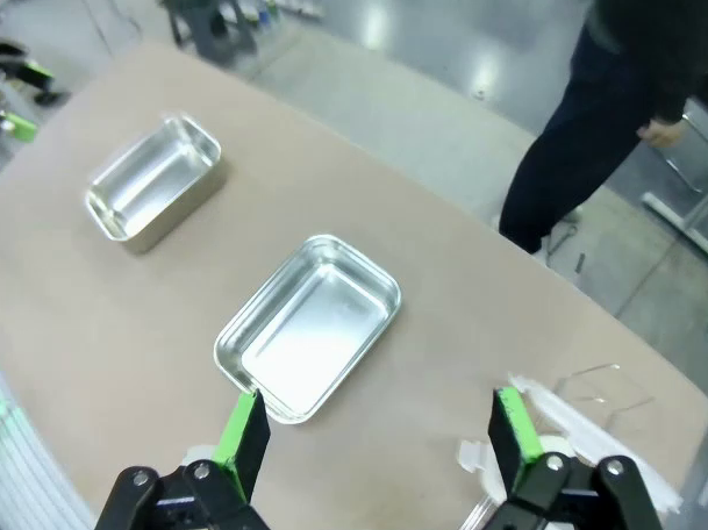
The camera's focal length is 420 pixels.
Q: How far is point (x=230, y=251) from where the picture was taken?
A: 510 mm.
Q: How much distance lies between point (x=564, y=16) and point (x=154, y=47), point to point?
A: 2326 mm.
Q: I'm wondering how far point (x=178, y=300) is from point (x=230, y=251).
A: 89 mm.
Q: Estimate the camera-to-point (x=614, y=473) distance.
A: 80 mm.
